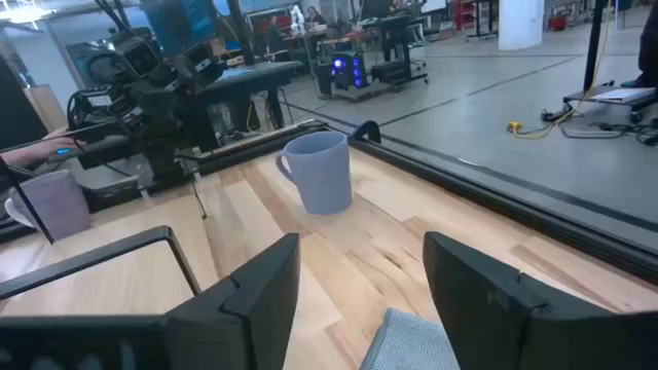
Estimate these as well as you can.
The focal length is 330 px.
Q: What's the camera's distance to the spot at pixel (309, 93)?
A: Approx. 576.2 centimeters.
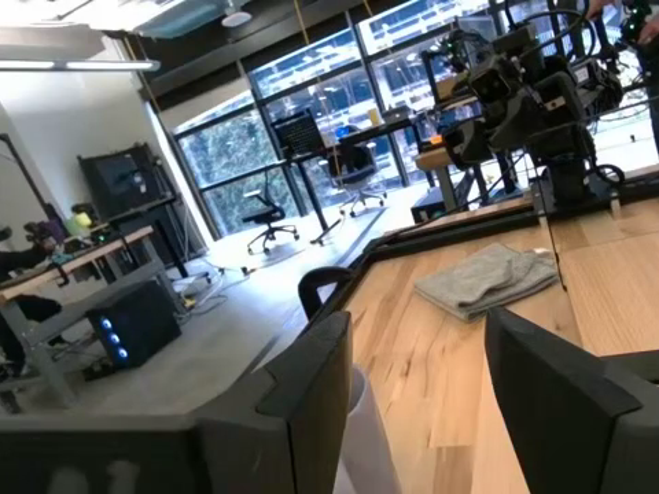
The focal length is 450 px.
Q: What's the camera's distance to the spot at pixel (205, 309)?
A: Approx. 455.2 centimeters.
